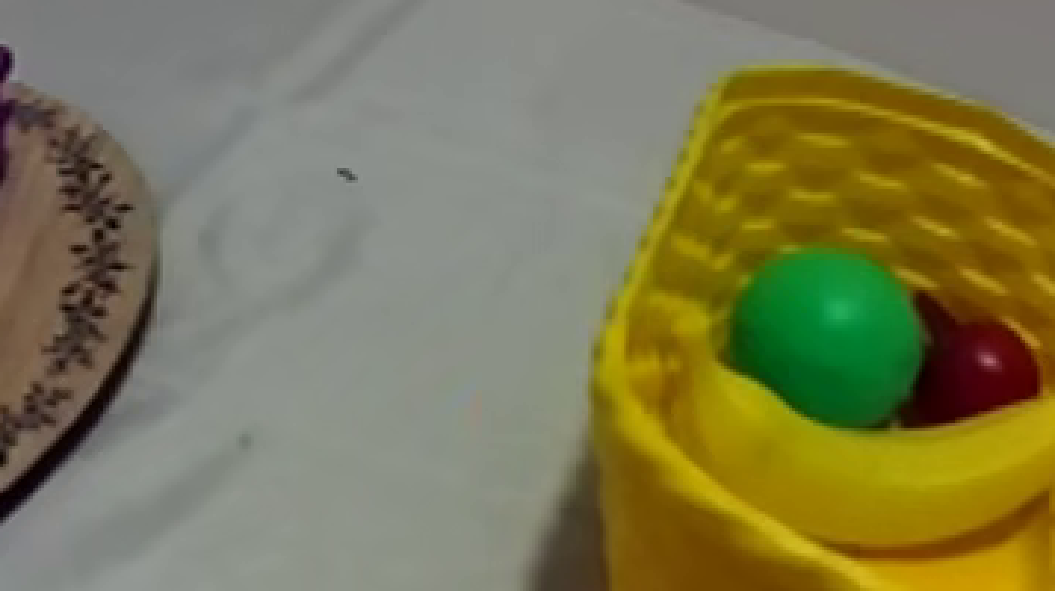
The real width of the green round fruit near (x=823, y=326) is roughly 0.063 meters.
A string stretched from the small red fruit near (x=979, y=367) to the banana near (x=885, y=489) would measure 0.068 meters.
